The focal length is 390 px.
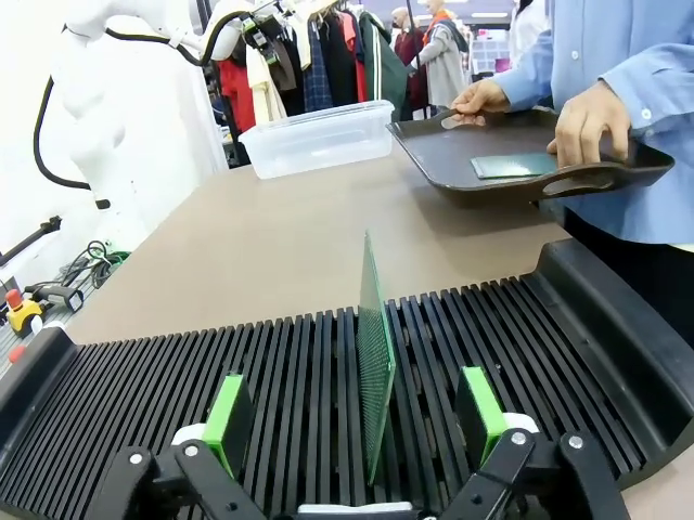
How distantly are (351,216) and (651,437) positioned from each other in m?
0.430

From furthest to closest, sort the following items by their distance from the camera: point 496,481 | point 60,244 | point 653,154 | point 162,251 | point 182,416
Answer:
point 60,244, point 162,251, point 653,154, point 182,416, point 496,481

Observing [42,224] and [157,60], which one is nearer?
[42,224]

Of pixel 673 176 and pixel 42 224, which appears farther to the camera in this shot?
pixel 42 224

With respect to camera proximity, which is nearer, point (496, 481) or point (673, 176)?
point (496, 481)

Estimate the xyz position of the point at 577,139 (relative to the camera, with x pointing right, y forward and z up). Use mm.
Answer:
(229, 329, 129)

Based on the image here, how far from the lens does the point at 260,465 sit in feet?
0.574

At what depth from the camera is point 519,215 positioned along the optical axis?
16.63 inches

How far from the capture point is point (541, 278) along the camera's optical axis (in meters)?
0.276

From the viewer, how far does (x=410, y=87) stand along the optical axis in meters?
3.151

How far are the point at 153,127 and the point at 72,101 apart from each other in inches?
44.93

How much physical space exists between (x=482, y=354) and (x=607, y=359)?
0.262 feet

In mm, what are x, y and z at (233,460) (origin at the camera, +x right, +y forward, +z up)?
(-35, 107, -59)

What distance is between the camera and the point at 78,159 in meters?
0.765

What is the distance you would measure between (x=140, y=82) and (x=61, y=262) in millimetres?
1098

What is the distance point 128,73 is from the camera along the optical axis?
64.27 inches

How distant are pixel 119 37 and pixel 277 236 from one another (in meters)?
0.868

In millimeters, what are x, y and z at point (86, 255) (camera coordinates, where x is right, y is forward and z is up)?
(-683, 863, 36)

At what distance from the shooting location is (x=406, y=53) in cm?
297.4

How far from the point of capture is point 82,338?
1.159 feet

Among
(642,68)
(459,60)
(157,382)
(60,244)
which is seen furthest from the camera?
(459,60)

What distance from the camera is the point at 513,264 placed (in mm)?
332

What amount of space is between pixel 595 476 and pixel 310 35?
200.5cm
